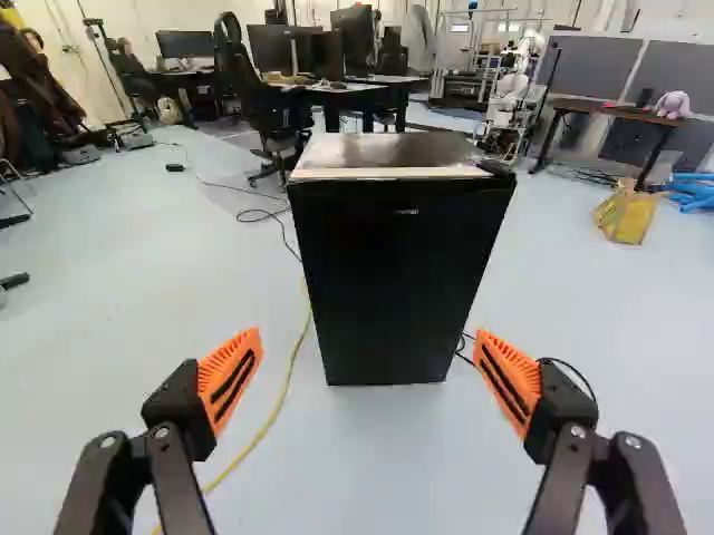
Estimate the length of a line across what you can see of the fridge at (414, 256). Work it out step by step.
Real size: about 45.6 cm
Endpoints: (301, 262), (491, 252)
Size in pixels = sqrt((491 - 301)^2 + (262 - 252)^2) = 190 px
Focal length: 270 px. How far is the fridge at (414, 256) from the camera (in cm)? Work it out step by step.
Depth = focal length * real size / size in pixels = 270 * 45.6 / 190 = 64.8 cm
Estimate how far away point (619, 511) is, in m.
0.093
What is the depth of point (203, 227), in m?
1.971
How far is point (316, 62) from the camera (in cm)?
239.5
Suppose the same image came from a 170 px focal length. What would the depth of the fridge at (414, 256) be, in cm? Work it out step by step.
Depth = focal length * real size / size in pixels = 170 * 45.6 / 190 = 40.8 cm
